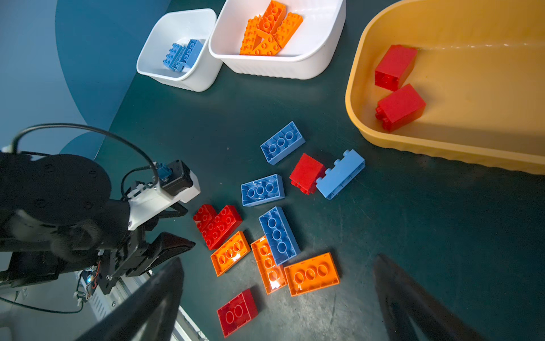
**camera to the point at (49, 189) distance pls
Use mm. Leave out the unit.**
154

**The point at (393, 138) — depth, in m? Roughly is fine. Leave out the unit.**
0.20

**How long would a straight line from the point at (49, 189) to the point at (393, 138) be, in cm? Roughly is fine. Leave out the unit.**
31

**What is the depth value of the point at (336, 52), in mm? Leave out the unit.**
325

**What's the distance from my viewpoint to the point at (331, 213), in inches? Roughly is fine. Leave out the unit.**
10

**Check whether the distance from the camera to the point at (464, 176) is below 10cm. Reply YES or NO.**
NO.

